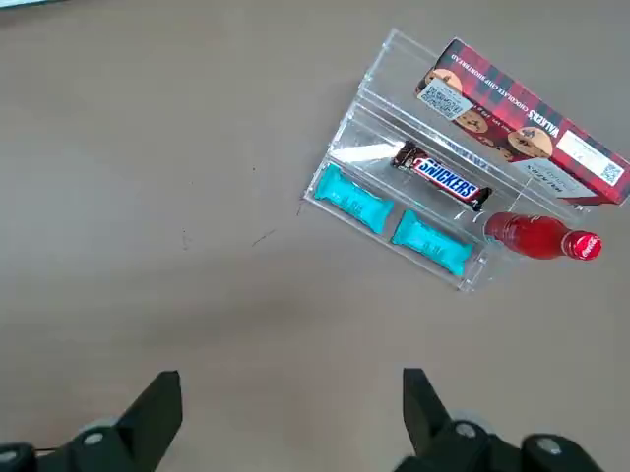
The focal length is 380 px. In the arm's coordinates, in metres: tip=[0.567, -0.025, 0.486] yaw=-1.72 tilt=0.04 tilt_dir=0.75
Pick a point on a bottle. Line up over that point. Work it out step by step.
Bottle: at (535, 236)
Spot straight below the gripper: (320, 243)
Error right in the image ~ 0.248 m
Error up in the image ~ 0.029 m
Image right, in the arm's axes = (cos(yaw), sin(yaw)) = (cos(-1.72), sin(-1.72)) = (-0.149, -0.989)
Image up, in the arm's axes = (-sin(yaw), cos(yaw)) = (0.989, -0.149)
Move = error right * image right + error up * image up = 0.248 * (-0.149, -0.989) + 0.029 * (0.989, -0.149) = (-0.008, -0.250) m
New position = tip + move = (0.567, -0.025) + (-0.008, -0.250) = (0.559, -0.275) m
Length of the move = sqrt((-0.008)**2 + (-0.250)**2) = 0.250 m
Lined up before moving (within 0.02 m)? 0.250 >= 0.02, so no
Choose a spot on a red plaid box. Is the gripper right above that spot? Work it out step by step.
Red plaid box: at (465, 88)
Spot straight below the gripper: (320, 243)
Error right in the image ~ 0.151 m
Error up in the image ~ 0.182 m
Image right, in the arm's axes = (cos(yaw), sin(yaw)) = (cos(-1.72), sin(-1.72)) = (-0.149, -0.989)
Image up, in the arm's axes = (-sin(yaw), cos(yaw)) = (0.989, -0.149)
Move = error right * image right + error up * image up = 0.151 * (-0.149, -0.989) + 0.182 * (0.989, -0.149) = (0.157, -0.176) m
New position = tip + move = (0.567, -0.025) + (0.157, -0.176) = (0.724, -0.201) m
Length of the move = sqrt(0.157**2 + (-0.176)**2) = 0.236 m
Lined up (within 0.02 m)? 0.236 >= 0.02, so no
